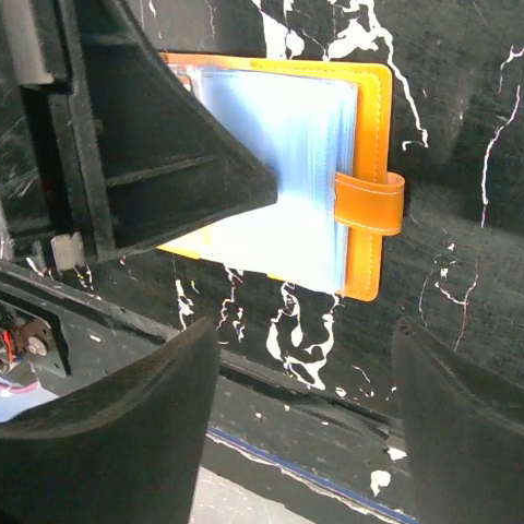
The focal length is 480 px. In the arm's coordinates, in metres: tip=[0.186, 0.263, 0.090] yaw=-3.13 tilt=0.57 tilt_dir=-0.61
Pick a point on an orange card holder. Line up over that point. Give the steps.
Orange card holder: at (368, 191)
Going straight down, the gripper lands at: (378, 234)
Gap right in the picture ≈ -0.002 m
Gap up in the picture ≈ 0.024 m
Picture right, in the arm's axes = (cos(yaw), sin(yaw)) = (cos(-3.13), sin(-3.13)) = (-1.000, -0.012)
Picture up, in the arm's axes = (-sin(yaw), cos(yaw)) = (0.012, -1.000)
Move = gap right × picture right + gap up × picture up = -0.002 × (-1.000, -0.012) + 0.024 × (0.012, -1.000) = (0.002, -0.024) m
Target = tip + move = (0.186, 0.263) + (0.002, -0.024) = (0.188, 0.239) m
Distance to move = √(0.002² + (-0.024)²) = 0.024 m
Lined up before moving (within 0.02 m)? 0.024 ≥ 0.02, so no
